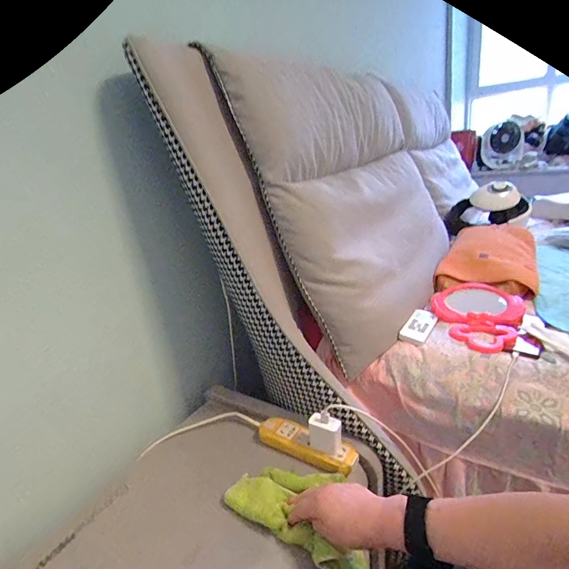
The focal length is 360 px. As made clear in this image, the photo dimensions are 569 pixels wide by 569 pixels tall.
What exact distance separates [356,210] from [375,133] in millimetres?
330

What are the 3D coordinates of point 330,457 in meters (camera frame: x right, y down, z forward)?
(0.075, 0.283, 0.593)

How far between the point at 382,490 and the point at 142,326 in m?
0.54

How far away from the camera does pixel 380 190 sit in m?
0.98

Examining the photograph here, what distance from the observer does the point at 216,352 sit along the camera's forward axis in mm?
808

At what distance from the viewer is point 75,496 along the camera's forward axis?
69.0 centimetres

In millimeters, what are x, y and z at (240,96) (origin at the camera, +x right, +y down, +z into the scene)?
(-79, -338, 652)

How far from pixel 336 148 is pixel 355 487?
27.76 inches

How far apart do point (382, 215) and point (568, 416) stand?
0.57 m

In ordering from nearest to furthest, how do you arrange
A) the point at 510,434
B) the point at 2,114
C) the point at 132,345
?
the point at 2,114 < the point at 510,434 < the point at 132,345

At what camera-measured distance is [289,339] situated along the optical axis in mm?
633

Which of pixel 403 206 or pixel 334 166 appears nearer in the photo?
pixel 334 166

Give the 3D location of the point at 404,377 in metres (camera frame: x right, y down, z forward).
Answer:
(0.238, 0.184, 0.719)

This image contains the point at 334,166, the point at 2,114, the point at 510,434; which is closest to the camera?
the point at 2,114

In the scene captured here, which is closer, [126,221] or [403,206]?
[126,221]

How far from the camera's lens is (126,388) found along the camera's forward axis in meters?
0.74

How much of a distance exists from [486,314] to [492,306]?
5.1cm

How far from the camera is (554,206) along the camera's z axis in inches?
60.14

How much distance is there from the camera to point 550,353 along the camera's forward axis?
2.239 ft

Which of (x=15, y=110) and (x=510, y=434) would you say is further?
(x=510, y=434)

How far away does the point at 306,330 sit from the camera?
788 millimetres

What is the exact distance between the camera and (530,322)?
2.539 feet

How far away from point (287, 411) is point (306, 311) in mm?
205
